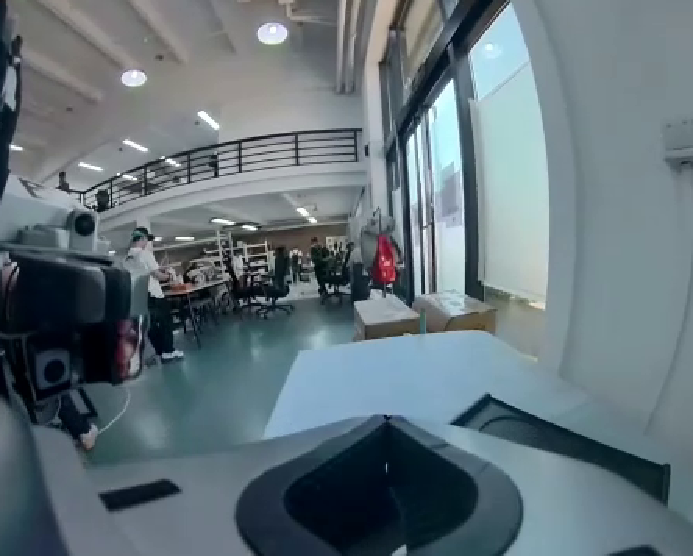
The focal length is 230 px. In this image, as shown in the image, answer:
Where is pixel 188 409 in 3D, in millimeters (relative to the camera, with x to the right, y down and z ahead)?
(-1314, 997, 1596)

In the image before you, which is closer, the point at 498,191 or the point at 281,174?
the point at 498,191

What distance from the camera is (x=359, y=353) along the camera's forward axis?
64.5 cm

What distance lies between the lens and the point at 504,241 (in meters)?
1.192

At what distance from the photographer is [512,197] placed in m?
1.086

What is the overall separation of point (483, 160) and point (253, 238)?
540.0 centimetres

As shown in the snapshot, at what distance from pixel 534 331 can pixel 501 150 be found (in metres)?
1.072

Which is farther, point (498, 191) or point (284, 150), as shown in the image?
point (284, 150)

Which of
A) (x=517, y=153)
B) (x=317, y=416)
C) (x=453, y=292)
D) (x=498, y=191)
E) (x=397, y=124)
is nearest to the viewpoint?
(x=317, y=416)

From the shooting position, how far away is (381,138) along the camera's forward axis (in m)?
3.701

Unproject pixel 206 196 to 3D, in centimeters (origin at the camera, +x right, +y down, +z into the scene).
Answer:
(-299.9, -176.7, 478.4)

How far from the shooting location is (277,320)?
3707 mm

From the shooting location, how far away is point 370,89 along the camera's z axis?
362.3cm

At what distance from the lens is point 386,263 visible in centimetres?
290.1

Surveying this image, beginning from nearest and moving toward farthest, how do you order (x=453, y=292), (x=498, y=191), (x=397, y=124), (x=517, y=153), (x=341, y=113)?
(x=517, y=153) → (x=498, y=191) → (x=453, y=292) → (x=397, y=124) → (x=341, y=113)

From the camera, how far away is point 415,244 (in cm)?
280.8

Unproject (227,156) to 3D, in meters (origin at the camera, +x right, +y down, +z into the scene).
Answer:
(-2.570, -2.562, 4.692)

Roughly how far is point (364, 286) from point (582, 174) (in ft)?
11.546

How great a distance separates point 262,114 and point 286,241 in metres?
2.793

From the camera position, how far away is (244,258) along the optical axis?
5606 millimetres

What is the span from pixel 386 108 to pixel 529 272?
12.674 ft

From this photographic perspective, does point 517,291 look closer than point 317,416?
No

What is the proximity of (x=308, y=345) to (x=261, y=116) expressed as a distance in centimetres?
471.0
